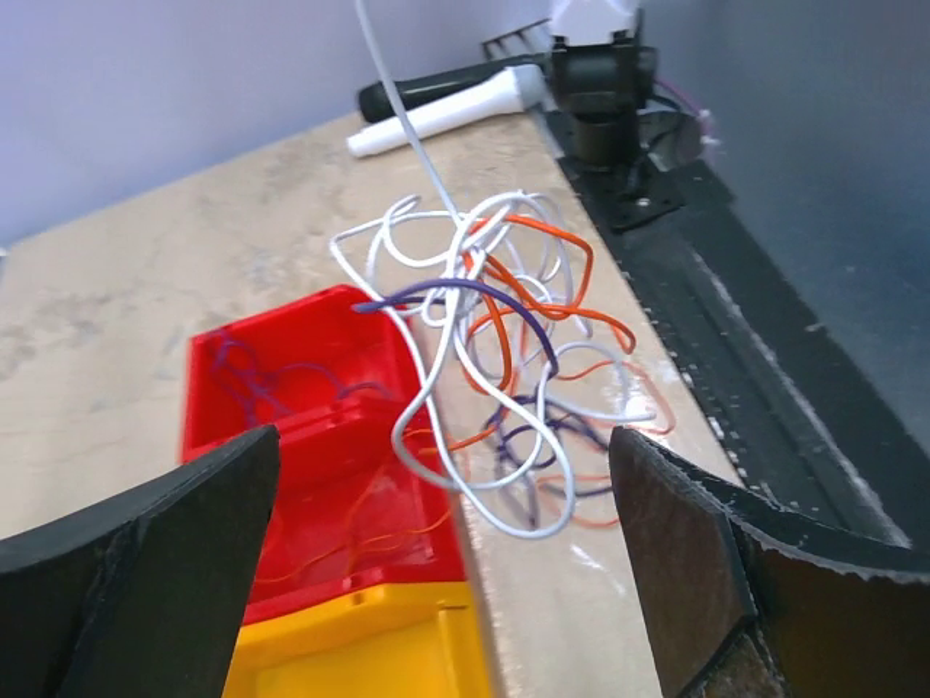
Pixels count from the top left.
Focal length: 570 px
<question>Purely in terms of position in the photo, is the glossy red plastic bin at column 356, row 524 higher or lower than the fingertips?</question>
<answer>The glossy red plastic bin at column 356, row 524 is lower in the photo.</answer>
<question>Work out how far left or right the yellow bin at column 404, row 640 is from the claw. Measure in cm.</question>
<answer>Maybe 3.8 cm left.</answer>
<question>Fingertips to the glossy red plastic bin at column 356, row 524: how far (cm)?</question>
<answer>The fingertips are 30.9 cm from the glossy red plastic bin at column 356, row 524.</answer>
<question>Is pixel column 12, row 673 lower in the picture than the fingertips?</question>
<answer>Yes.</answer>
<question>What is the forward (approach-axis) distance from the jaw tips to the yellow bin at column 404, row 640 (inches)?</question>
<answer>Around 1.1 in to go.</answer>
